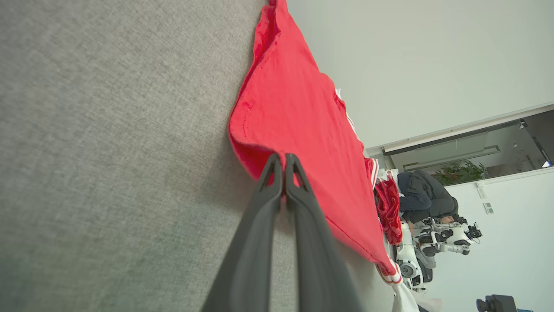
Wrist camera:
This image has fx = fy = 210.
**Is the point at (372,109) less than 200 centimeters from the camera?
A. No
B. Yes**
B

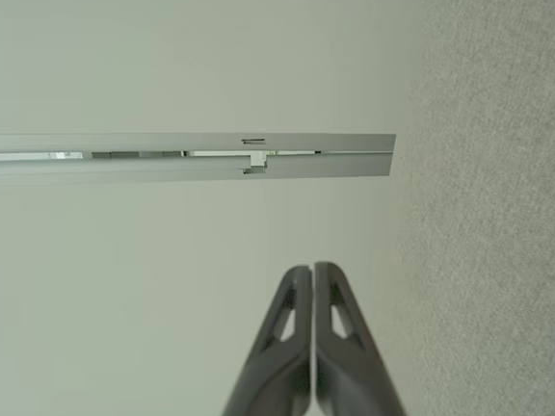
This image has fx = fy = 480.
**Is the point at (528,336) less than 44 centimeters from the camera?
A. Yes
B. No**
A

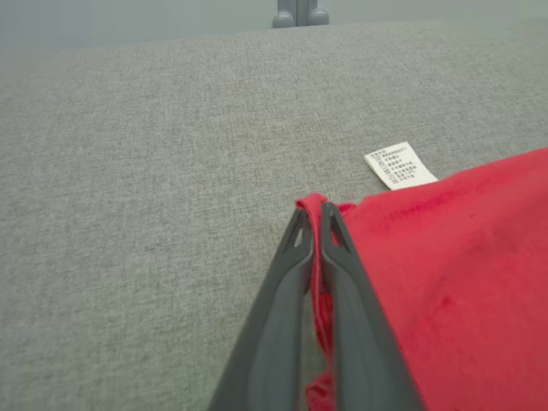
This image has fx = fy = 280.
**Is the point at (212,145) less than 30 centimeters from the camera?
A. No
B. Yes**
B

